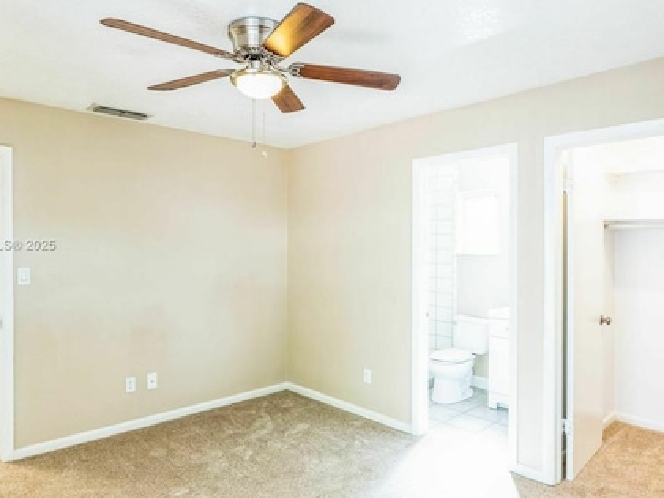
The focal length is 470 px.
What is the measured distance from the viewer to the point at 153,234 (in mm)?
4016

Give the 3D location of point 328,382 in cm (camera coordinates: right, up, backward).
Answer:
(-2, -124, -440)

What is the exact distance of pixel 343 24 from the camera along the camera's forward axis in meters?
2.11

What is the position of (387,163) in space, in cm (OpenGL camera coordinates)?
(46, 71, -386)

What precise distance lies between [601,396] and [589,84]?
7.24ft

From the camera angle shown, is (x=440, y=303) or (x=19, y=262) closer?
(x=19, y=262)

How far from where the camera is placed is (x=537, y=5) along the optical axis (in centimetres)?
190

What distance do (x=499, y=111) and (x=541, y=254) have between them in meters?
0.99

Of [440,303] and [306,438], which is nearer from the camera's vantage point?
[306,438]

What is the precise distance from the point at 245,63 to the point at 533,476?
2.89 metres

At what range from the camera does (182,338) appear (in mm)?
4176

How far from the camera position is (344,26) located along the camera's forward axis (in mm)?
2126

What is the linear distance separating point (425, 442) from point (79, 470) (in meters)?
2.37

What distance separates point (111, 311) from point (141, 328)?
11.0 inches

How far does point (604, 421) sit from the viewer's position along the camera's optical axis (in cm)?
375

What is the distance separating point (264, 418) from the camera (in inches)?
159

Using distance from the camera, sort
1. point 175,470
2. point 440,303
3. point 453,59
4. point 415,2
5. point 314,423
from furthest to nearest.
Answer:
1. point 440,303
2. point 314,423
3. point 175,470
4. point 453,59
5. point 415,2

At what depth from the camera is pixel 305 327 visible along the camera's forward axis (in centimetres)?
467

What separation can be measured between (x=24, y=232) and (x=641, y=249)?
4656 mm

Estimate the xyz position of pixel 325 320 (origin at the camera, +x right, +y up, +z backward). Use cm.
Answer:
(-5, -67, -445)

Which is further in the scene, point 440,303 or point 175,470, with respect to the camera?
point 440,303

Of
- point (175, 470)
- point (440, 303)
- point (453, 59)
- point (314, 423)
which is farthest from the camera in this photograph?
point (440, 303)

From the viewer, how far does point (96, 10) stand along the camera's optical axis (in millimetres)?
2055
